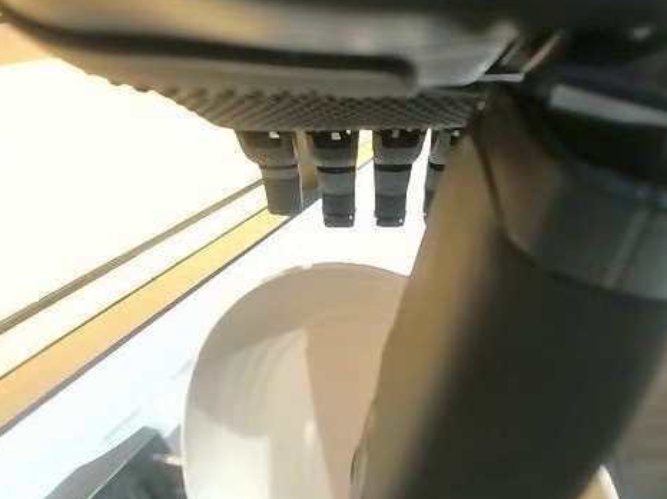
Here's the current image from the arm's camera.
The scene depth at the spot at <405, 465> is 74 mm.
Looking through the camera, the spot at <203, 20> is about 50 mm away.
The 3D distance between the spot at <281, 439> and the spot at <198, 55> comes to 193 mm.
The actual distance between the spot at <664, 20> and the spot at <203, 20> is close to 52 mm.
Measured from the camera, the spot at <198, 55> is 56 mm away.
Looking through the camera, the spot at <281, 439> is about 211 mm away.
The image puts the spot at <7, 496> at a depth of 271 mm.
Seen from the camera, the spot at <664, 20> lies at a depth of 46 mm.
